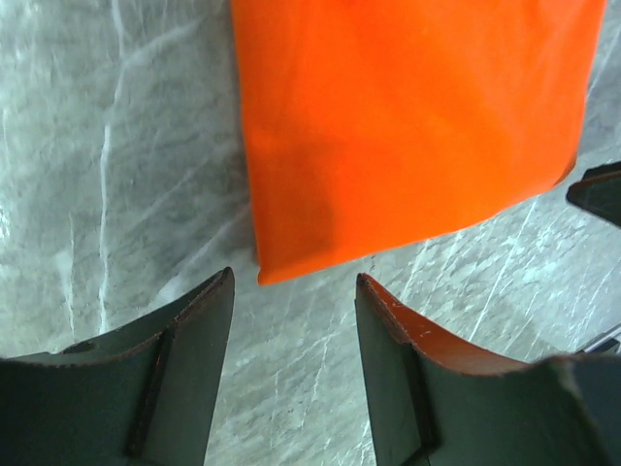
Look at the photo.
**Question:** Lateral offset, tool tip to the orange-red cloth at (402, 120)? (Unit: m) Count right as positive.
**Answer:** 0.046

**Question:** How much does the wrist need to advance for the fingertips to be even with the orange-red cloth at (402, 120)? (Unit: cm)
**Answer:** 6.5

